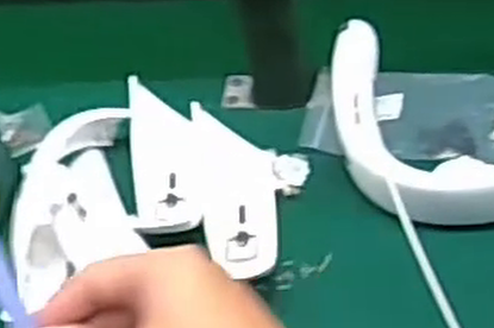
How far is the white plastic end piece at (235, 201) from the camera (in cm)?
64.6
